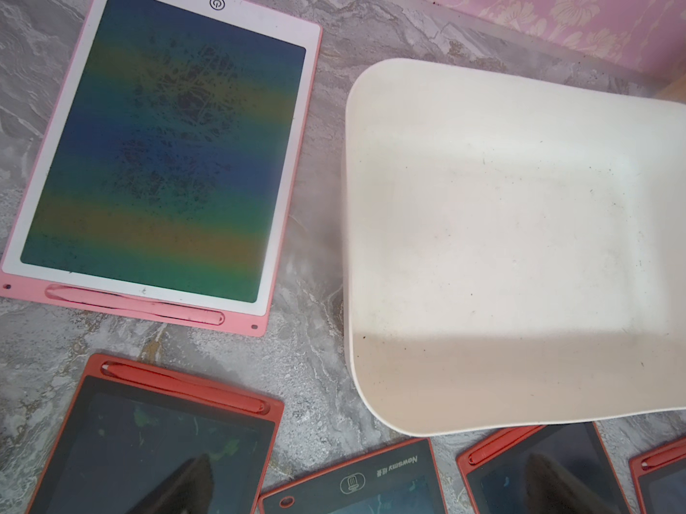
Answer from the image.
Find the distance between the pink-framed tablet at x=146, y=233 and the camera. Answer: 10.1 inches
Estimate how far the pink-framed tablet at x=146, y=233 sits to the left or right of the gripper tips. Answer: 6.9 inches left
